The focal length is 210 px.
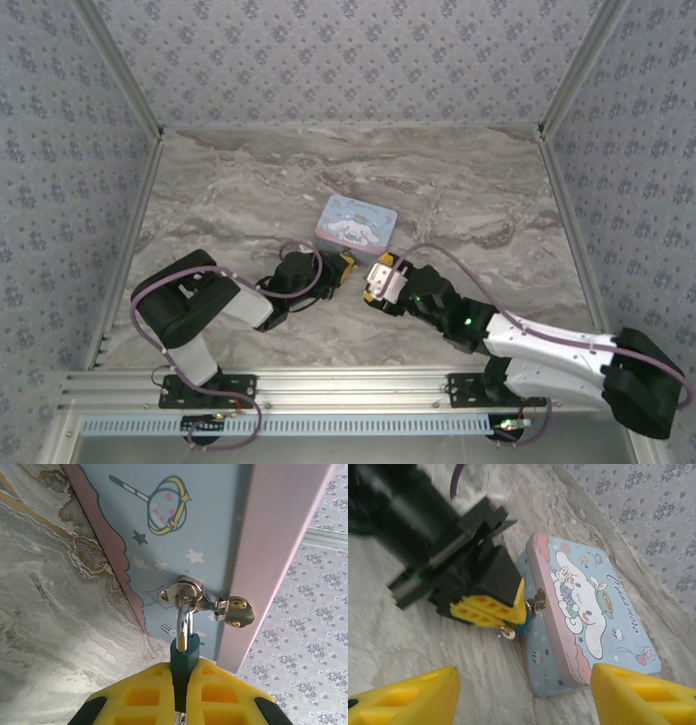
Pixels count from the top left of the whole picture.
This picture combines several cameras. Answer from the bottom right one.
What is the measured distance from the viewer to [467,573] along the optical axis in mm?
146

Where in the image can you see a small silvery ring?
(506, 633)

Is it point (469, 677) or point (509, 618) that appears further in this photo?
point (469, 677)

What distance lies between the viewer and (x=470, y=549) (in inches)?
6.04

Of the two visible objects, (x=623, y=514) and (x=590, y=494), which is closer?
(x=623, y=514)

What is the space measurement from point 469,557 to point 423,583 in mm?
36

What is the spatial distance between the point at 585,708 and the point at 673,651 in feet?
0.833

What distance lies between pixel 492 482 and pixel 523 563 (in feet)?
0.822

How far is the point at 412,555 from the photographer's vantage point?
0.452ft

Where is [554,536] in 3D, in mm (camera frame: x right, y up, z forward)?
(62, 115, 415)

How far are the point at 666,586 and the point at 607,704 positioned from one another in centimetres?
57.3

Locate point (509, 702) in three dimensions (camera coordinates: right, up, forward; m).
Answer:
(-0.013, -0.108, 0.210)

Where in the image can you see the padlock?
(523, 626)

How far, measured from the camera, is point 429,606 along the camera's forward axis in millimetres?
225

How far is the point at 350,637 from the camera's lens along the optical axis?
180mm

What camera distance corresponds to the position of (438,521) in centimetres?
13.6

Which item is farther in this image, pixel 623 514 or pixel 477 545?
pixel 623 514

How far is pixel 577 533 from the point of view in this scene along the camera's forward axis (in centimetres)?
46.2

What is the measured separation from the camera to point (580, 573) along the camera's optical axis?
9.85 inches
